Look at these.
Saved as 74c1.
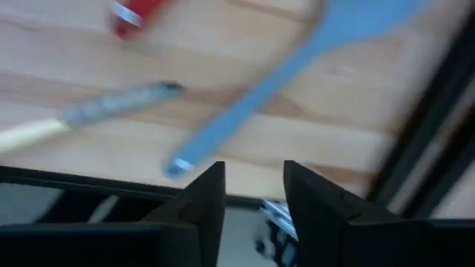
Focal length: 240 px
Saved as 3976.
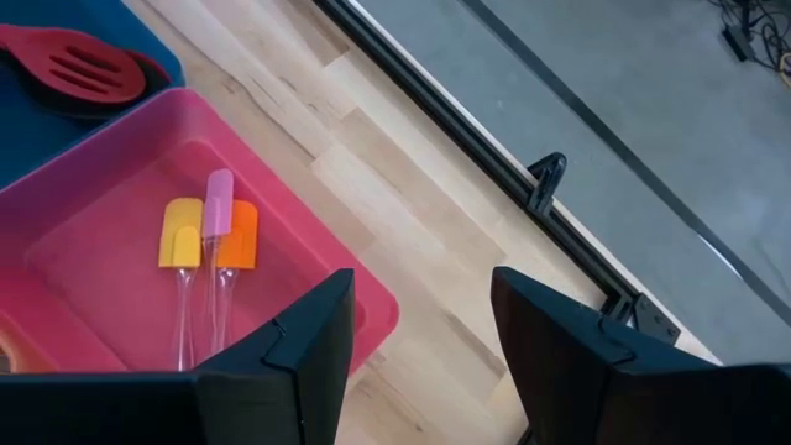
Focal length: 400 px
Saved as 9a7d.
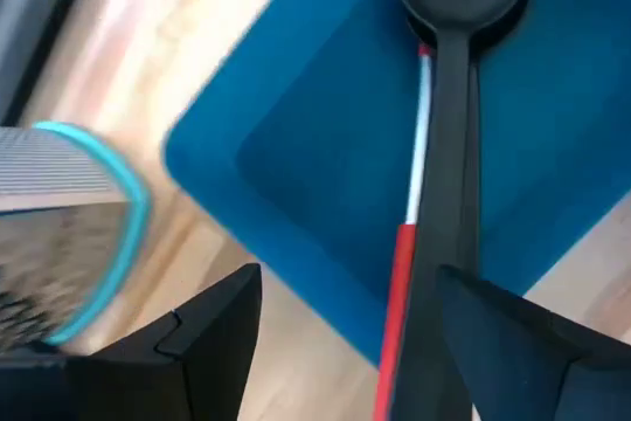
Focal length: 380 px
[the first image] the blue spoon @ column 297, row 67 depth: 193 millimeters
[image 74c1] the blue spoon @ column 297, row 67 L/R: Right
